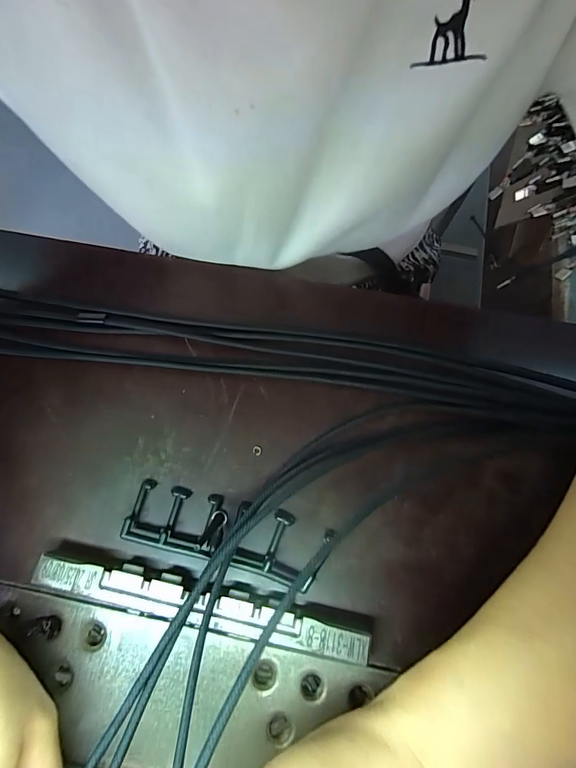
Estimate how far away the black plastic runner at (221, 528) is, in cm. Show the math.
Edge pixels: (130, 513), (318, 571)
True size ≈ 11.2 cm
Size in pixels = √((318 - 130)² + (571 - 513)²) = 197 px
Focal length ≈ 390 px
Depth = focal length · true size / size in pixels = 390 · 11.2 / 197 = 22.2 cm
